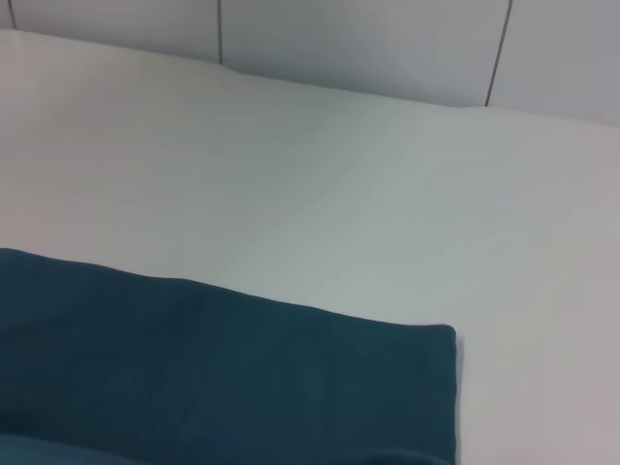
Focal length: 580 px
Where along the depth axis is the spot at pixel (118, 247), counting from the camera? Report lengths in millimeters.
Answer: 483
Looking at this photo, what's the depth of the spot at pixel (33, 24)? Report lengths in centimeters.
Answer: 82.1
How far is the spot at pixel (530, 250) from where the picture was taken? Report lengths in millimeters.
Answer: 509
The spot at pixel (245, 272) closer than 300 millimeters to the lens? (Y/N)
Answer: N
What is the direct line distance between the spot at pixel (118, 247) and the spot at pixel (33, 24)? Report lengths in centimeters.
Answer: 50.8
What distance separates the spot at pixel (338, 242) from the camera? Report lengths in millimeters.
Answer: 502
